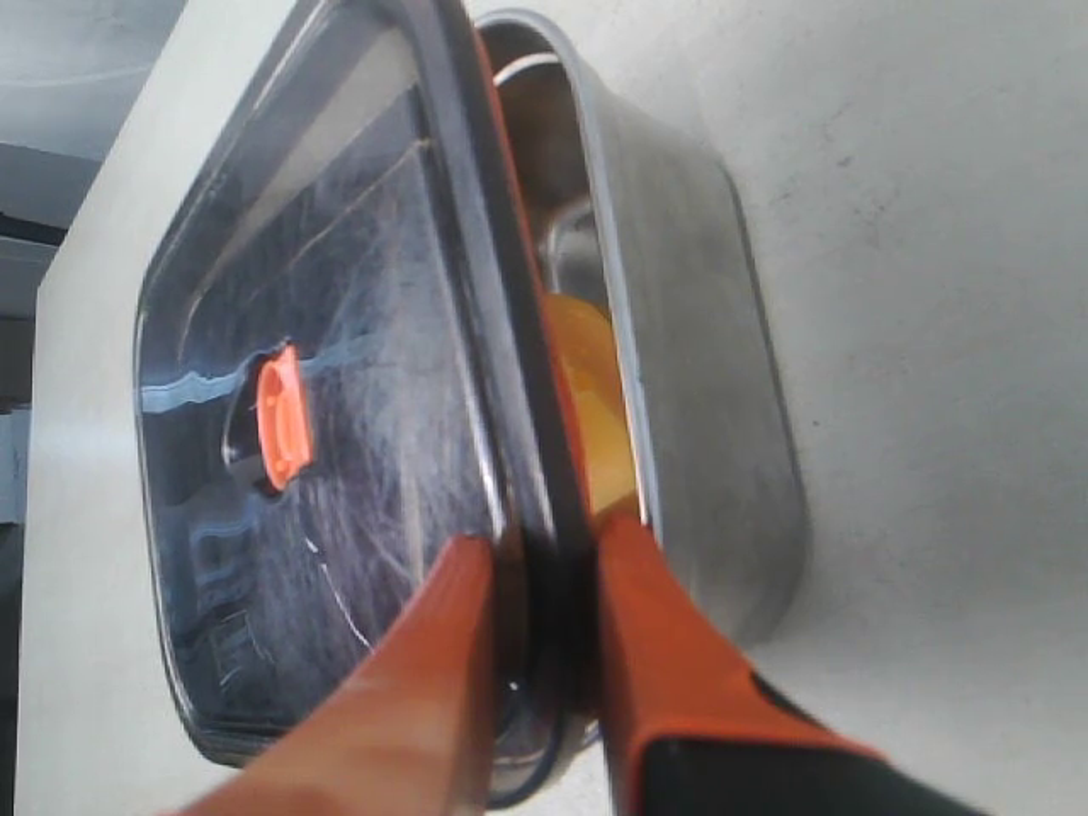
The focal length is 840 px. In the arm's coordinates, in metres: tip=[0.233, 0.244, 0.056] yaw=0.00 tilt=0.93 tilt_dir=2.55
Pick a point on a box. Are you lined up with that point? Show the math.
Box: pixel (713, 339)
Going straight down, the gripper lands at: (694, 586)
Offset right in the picture ~ -0.013 m, after correcting for the viewing angle (in raw pixels, the point is right of the landing spot)
Offset up in the picture ~ 0.047 m
Picture right, in the arm's axes = (cos(yaw), sin(yaw)) = (cos(0.00), sin(0.00)) = (1.000, 0.000)
Picture up, in the arm's axes = (-sin(yaw), cos(yaw)) = (0.000, 1.000)
Move = offset right * picture right + offset up * picture up = -0.013 * (1.000, 0.000) + 0.047 * (0.000, 1.000) = (-0.013, 0.047) m
Goal = tip + move = (0.233, 0.244) + (-0.013, 0.047) = (0.220, 0.291) m
Distance to move = sqrt((-0.013)**2 + 0.047**2) = 0.049 m
Lined up (within 0.02 m)? 0.049 >= 0.02, so no
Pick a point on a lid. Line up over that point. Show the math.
Lid: pixel (340, 255)
Going straight down, the gripper lands at: (694, 586)
Offset right in the picture ~ -0.061 m
Offset up in the picture ~ 0.062 m
Picture right, in the arm's axes = (cos(yaw), sin(yaw)) = (cos(0.00), sin(0.00)) = (1.000, 0.000)
Picture up, in the arm's axes = (-sin(yaw), cos(yaw)) = (0.000, 1.000)
Move = offset right * picture right + offset up * picture up = -0.061 * (1.000, 0.000) + 0.062 * (0.000, 1.000) = (-0.061, 0.062) m
Goal = tip + move = (0.233, 0.244) + (-0.061, 0.062) = (0.172, 0.306) m
Distance to move = sqrt((-0.061)**2 + 0.062**2) = 0.087 m
Lined up before the move (within 0.02 m)? 0.087 >= 0.02, so no
